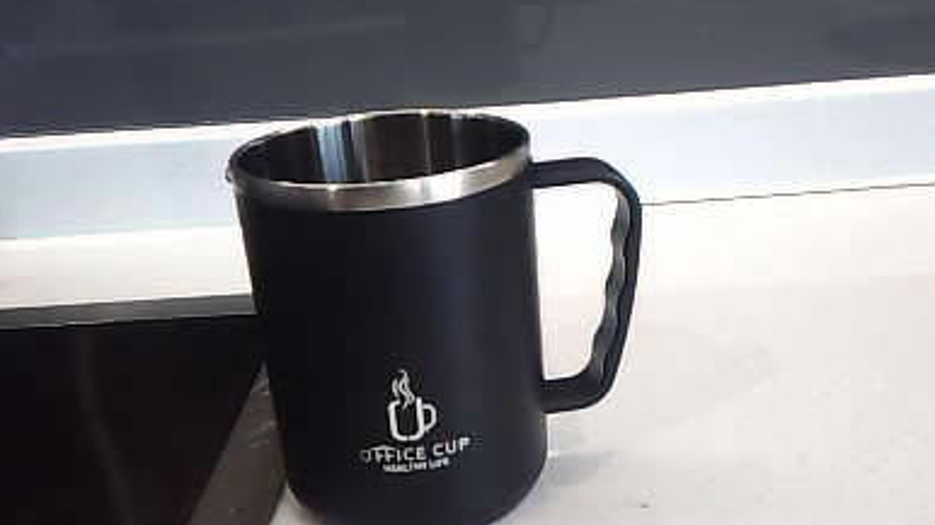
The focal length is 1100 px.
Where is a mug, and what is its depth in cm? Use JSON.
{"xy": [398, 327], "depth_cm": 29.0}
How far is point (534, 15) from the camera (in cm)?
57.8
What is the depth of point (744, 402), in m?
0.392
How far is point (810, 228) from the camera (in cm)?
55.8
